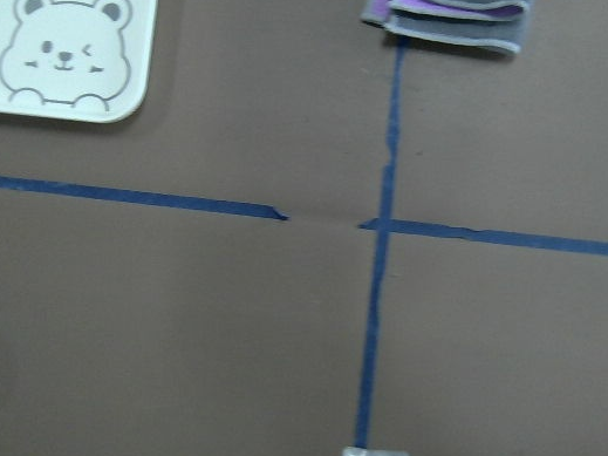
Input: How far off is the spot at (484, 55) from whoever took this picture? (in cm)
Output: 40.5 cm.
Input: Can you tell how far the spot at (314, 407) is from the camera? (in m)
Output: 0.406 m.
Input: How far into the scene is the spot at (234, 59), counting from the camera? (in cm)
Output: 43.1 cm.
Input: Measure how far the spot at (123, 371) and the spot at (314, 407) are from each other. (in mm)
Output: 151 mm.
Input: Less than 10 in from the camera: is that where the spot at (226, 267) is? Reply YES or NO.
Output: NO.
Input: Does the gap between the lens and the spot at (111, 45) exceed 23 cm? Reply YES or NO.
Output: YES.
